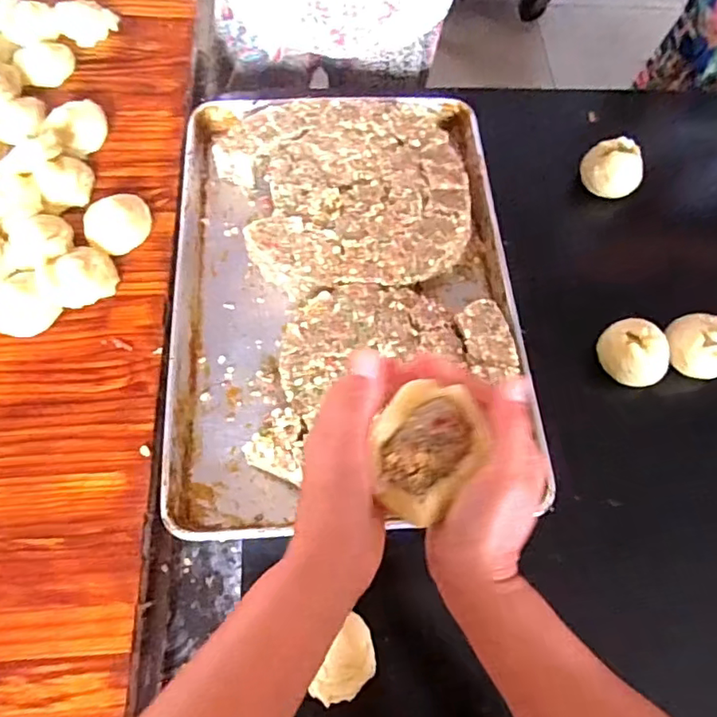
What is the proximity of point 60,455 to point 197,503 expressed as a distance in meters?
0.150

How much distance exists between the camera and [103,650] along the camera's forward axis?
520 mm

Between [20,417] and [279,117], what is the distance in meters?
0.499

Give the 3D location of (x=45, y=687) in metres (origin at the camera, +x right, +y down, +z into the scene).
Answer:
(-0.277, 0.291, 0.506)

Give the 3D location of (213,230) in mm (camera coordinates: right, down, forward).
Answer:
(-195, -172, 768)

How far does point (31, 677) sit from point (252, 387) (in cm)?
34.4

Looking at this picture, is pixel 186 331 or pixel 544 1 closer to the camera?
pixel 186 331

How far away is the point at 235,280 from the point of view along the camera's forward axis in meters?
0.742

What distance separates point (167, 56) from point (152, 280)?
39.1 cm

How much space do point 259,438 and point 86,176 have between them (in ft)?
1.414

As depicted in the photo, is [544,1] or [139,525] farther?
[544,1]

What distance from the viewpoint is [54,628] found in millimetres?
525

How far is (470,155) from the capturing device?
2.658 ft

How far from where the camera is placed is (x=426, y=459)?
1.125ft

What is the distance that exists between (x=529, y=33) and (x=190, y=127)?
1.671 metres

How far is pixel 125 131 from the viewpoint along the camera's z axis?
2.615 feet

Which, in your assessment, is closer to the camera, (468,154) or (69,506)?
(69,506)

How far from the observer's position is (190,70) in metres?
0.869

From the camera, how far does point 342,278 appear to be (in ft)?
2.256

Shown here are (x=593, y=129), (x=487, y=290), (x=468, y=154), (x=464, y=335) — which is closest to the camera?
(x=464, y=335)

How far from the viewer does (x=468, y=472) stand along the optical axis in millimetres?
339

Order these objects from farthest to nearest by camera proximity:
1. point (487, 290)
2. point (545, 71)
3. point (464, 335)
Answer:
point (545, 71)
point (487, 290)
point (464, 335)

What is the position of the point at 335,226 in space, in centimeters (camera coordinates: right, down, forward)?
(-2.8, -16.4, 71.0)
